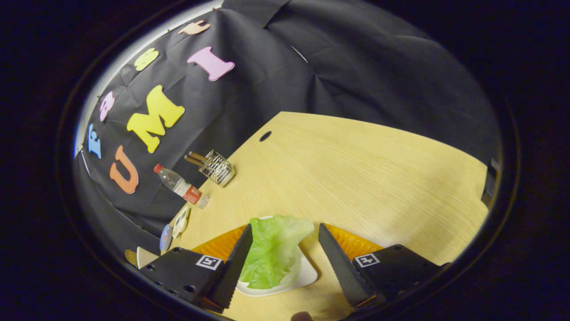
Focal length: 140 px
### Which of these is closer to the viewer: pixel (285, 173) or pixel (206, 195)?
Pixel (285, 173)

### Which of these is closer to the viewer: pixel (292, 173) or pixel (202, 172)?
Pixel (292, 173)

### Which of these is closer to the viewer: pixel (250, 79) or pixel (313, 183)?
Pixel (313, 183)

